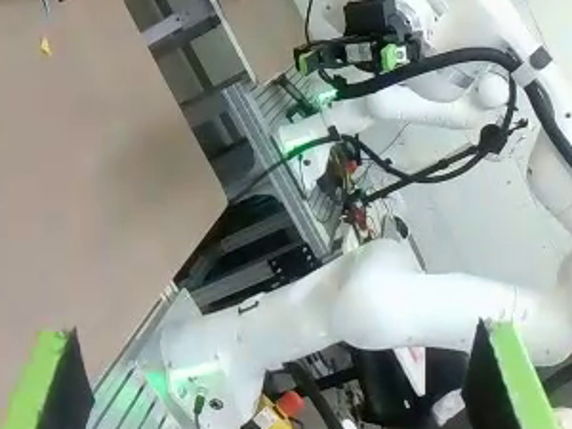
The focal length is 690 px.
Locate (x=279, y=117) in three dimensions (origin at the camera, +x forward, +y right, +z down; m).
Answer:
(2.215, -0.021, -0.312)

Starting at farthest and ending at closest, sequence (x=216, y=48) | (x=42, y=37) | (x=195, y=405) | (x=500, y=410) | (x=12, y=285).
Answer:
(x=216, y=48), (x=195, y=405), (x=42, y=37), (x=12, y=285), (x=500, y=410)

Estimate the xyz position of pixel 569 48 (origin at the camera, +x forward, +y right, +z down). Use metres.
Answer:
(3.372, 1.499, -0.855)

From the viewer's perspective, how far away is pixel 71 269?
710 millimetres

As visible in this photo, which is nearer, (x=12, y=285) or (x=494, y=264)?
(x=12, y=285)

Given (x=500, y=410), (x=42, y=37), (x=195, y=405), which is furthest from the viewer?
(x=195, y=405)

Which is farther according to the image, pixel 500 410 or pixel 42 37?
pixel 42 37

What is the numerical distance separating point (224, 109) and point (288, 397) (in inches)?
44.14

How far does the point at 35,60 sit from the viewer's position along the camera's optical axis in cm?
78.7

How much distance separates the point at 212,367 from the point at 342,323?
21.4cm

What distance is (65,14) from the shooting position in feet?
2.931

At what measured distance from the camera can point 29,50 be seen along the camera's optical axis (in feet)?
2.567

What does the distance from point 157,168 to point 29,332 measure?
41.3 centimetres

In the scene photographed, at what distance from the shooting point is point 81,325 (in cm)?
68.9

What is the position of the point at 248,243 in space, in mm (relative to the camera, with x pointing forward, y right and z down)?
(2692, -144, 112)

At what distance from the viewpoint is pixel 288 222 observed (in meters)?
2.453

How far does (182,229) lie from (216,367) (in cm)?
21.3

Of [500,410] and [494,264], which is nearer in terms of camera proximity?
[500,410]

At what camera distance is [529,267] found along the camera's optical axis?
3835 mm

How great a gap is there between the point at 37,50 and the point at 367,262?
1.717 ft

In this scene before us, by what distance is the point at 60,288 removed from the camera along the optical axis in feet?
2.226

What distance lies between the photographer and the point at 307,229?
2.140m

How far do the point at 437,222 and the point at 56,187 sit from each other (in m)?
3.237
